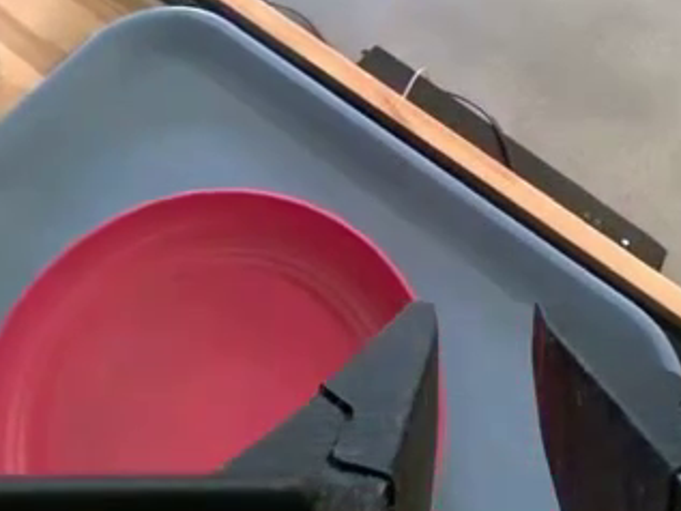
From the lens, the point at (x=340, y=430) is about 67 millimeters away.
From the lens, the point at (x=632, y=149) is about 1358 millimeters away.
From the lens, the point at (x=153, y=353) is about 427 millimeters away.
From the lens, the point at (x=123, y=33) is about 489 millimeters away.
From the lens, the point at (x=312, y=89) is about 458 millimeters away.
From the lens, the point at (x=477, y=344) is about 422 millimeters away.
